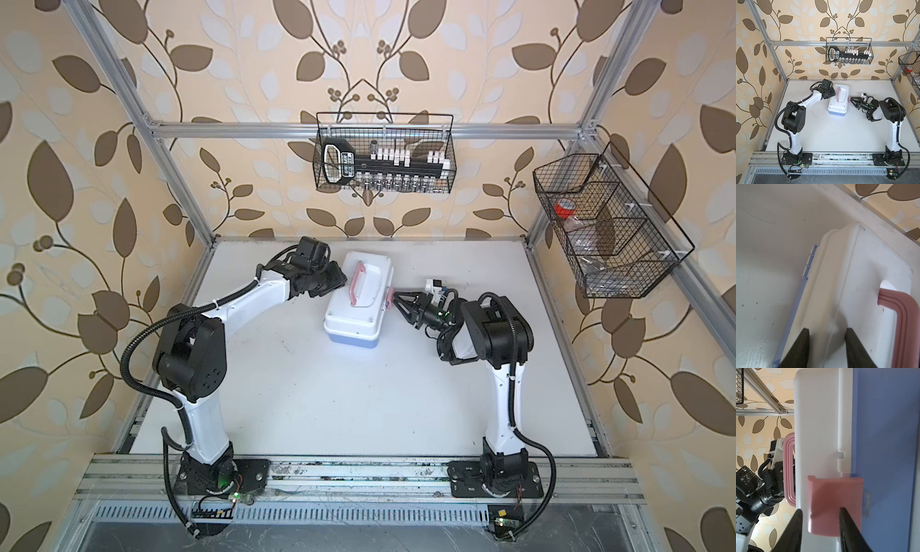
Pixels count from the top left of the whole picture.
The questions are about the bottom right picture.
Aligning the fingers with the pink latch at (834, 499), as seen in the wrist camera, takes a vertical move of 0.7 centimetres up.
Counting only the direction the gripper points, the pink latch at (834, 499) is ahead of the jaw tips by 0.7 centimetres.
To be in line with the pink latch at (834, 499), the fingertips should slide 1.3 centimetres to the right.
